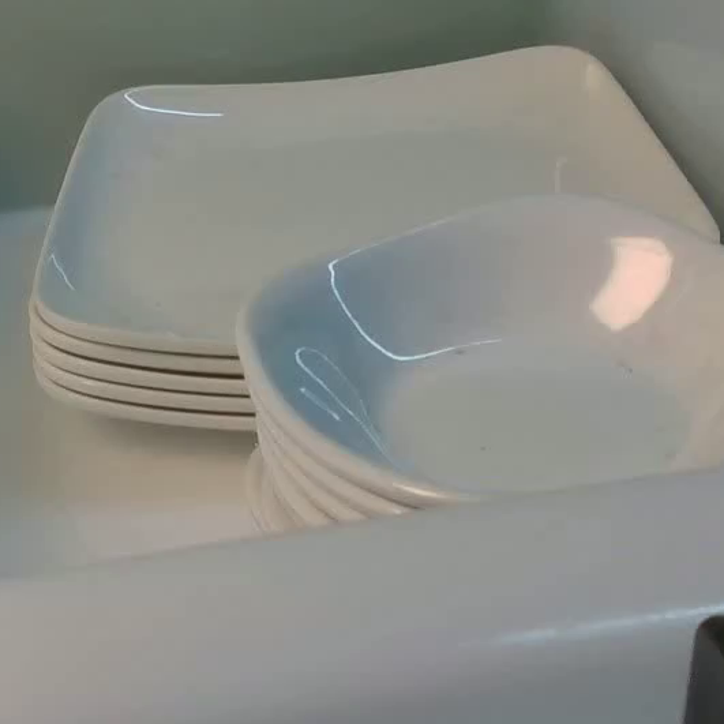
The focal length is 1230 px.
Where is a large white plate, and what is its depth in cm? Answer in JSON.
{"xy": [235, 177], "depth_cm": 49.8}
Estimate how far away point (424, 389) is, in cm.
30.3
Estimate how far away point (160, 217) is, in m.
0.475
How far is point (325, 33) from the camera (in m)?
0.592
